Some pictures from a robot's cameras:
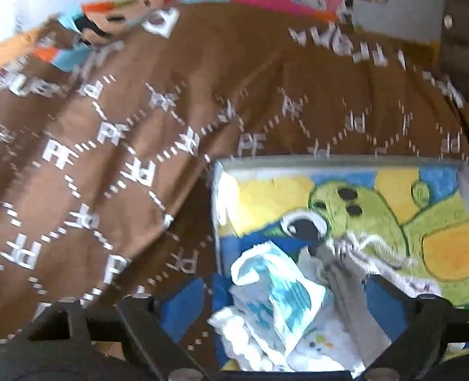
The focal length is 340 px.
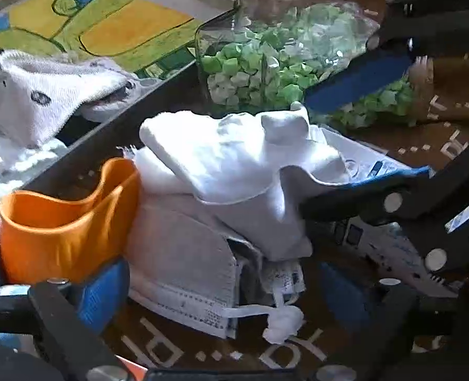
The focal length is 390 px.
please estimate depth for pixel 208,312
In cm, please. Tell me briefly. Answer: From the lens, pixel 208,312 is about 15.3 cm away.
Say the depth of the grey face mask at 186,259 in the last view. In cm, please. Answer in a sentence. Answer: From the lens, the grey face mask at 186,259 in the last view is about 16.2 cm away.
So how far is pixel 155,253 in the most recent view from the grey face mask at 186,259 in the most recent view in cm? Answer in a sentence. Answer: A straight line from pixel 155,253 in the most recent view to the grey face mask at 186,259 in the most recent view would be 2.0 cm long.
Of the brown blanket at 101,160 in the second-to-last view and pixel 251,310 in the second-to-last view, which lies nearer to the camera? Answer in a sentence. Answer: Looking at the brown blanket at 101,160 in the second-to-last view and pixel 251,310 in the second-to-last view, what sits nearer the lens is pixel 251,310 in the second-to-last view.
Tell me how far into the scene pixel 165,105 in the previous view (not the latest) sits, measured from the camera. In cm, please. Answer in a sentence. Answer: The image puts pixel 165,105 in the previous view (not the latest) at a depth of 41.4 cm.
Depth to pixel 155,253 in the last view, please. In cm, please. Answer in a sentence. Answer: Pixel 155,253 in the last view appears at a camera distance of 17.5 cm.
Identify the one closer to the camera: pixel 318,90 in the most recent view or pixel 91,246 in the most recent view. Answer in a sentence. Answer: Out of pixel 318,90 in the most recent view and pixel 91,246 in the most recent view, closest to the camera is pixel 91,246 in the most recent view.
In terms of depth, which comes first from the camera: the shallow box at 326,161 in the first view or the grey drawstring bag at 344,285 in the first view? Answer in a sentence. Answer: Comparing the shallow box at 326,161 in the first view and the grey drawstring bag at 344,285 in the first view, the smaller distance from the camera belongs to the grey drawstring bag.
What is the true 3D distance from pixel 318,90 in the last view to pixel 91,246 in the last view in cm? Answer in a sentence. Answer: The real-world distance between pixel 318,90 in the last view and pixel 91,246 in the last view is approximately 13.2 cm.
